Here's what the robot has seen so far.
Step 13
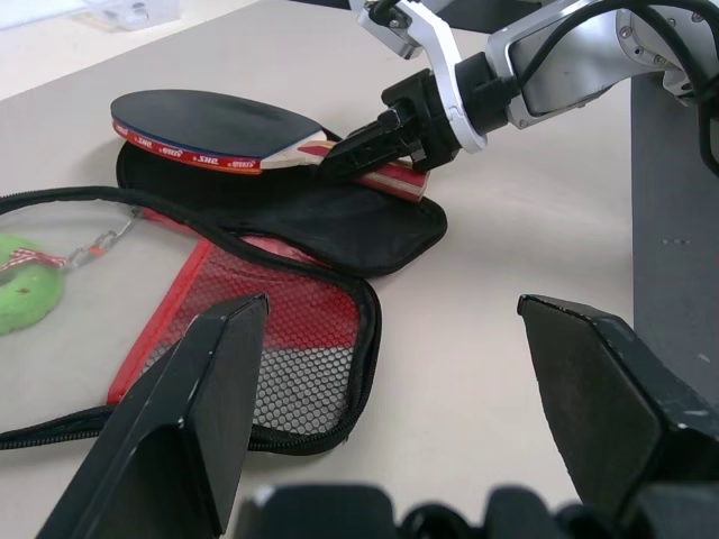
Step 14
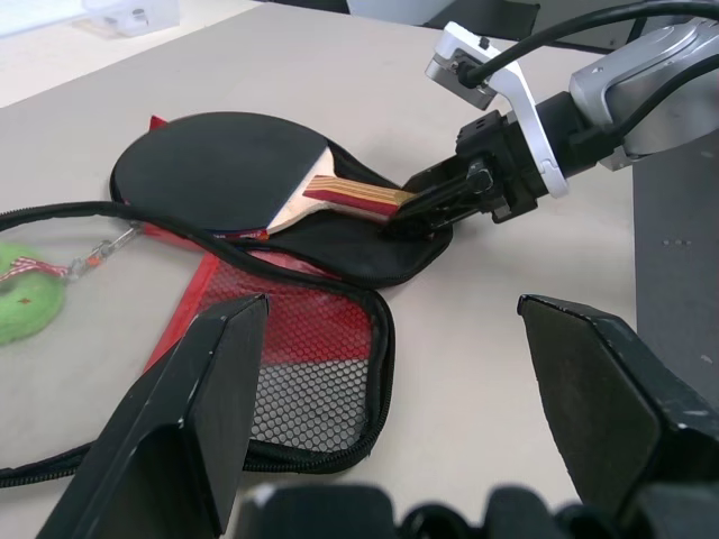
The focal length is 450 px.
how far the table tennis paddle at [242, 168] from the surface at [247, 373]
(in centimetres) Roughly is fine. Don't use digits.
thirty centimetres

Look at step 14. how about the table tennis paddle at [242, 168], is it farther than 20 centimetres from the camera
yes

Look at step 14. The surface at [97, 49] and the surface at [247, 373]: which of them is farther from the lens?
the surface at [97, 49]

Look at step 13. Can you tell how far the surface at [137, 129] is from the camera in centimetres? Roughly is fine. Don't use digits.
thirty centimetres

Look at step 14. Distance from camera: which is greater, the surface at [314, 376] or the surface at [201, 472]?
the surface at [314, 376]

